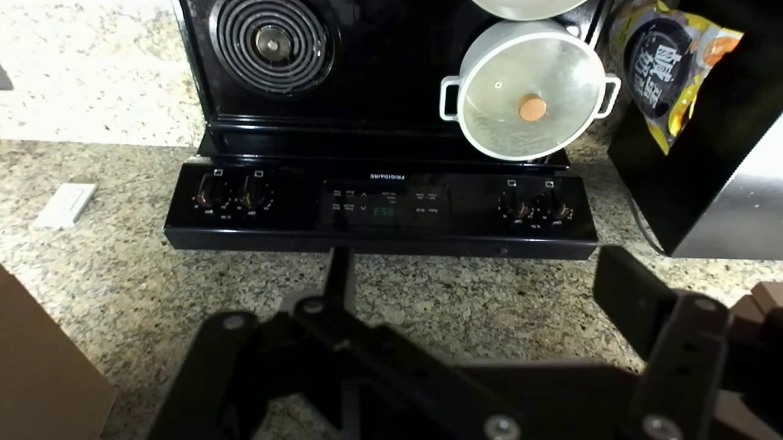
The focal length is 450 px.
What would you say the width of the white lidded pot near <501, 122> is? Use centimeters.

25.2 cm.

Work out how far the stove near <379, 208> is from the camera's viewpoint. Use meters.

0.818 m.

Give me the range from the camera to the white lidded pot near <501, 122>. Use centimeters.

81.7 cm.

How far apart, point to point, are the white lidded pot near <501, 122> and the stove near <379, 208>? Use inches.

10.7 in.

